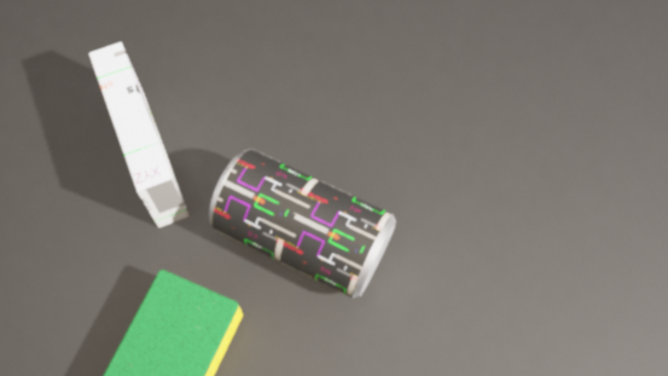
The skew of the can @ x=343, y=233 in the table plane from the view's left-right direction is 26°.
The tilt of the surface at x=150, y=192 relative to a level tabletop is 89°.
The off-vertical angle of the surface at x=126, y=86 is 90°.
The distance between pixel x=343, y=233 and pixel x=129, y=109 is 17.7 centimeters.
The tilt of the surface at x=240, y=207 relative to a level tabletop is 34°.
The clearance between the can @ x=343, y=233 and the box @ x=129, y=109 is 2.6 centimeters.
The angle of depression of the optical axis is 66°.
